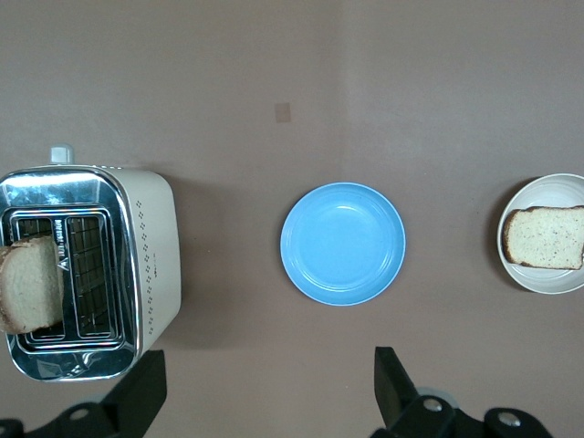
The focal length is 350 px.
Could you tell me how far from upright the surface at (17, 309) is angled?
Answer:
17°
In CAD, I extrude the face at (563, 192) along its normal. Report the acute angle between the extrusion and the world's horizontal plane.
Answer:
82°
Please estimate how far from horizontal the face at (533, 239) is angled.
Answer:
1°
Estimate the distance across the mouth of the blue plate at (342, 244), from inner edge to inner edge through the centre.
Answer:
18.4 cm
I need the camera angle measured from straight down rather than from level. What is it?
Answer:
6°
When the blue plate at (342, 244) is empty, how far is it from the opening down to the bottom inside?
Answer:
1.3 cm
